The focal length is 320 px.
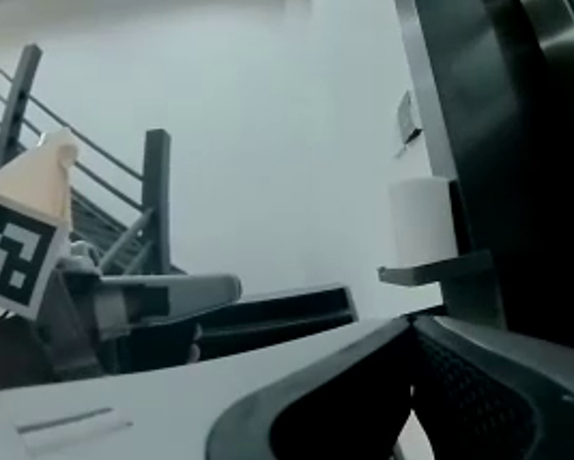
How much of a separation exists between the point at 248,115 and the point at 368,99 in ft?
10.16

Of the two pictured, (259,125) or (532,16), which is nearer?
(532,16)

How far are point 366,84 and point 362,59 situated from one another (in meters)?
0.11

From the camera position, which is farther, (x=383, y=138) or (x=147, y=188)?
(x=147, y=188)

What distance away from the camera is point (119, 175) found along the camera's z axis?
3537 mm

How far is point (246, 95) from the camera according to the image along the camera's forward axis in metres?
3.84

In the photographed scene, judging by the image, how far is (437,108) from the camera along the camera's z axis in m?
0.37

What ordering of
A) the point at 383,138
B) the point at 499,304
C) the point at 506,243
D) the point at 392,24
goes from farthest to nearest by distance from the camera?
1. the point at 383,138
2. the point at 392,24
3. the point at 506,243
4. the point at 499,304

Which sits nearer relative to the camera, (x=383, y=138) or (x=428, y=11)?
(x=428, y=11)

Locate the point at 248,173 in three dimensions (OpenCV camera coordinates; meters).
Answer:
(-0.444, -0.622, 3.743)

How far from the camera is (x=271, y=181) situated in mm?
3695

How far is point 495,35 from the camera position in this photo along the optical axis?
0.36 m

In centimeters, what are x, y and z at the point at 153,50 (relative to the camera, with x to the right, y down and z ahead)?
(-192.3, -224.6, 407.6)

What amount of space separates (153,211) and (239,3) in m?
3.38

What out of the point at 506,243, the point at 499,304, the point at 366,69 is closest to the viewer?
the point at 499,304

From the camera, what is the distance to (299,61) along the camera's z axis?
378.9 centimetres

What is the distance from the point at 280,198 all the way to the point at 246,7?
2.76 m

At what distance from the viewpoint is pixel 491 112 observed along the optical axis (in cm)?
34.8

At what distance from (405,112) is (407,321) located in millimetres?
591

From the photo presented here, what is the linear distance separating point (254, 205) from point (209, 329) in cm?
157.8

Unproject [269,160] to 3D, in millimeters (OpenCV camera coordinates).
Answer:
(-212, -774, 3725)

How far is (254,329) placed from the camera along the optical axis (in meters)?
2.39

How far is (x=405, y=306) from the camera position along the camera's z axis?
0.91 metres
